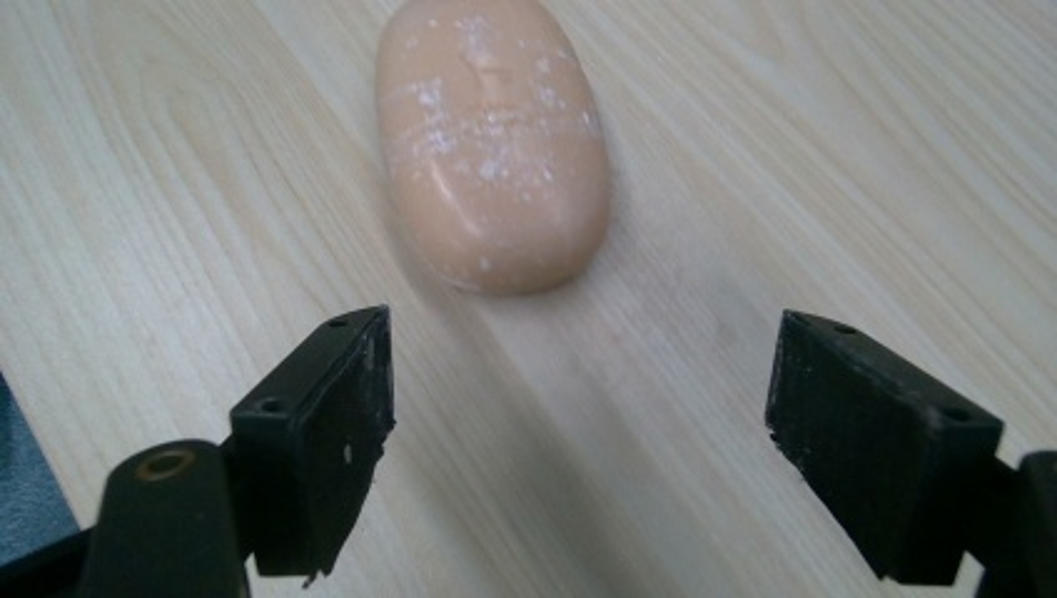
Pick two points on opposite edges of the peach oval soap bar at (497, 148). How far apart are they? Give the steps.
True size ≈ 5.7 cm
Edges: (382, 148), (604, 148)
Apparent size = 604 - 382 = 222 px
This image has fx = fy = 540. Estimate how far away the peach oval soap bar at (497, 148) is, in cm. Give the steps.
Depth = focal length × true size / apparent size = 540 × 5.7 / 222 = 13.9 cm
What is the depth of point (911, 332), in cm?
15.9
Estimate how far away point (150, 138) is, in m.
0.16
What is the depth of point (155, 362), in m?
0.14
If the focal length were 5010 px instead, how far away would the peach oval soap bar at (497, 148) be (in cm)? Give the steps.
Depth = focal length × true size / apparent size = 5010 × 5.7 / 222 = 128.6 cm
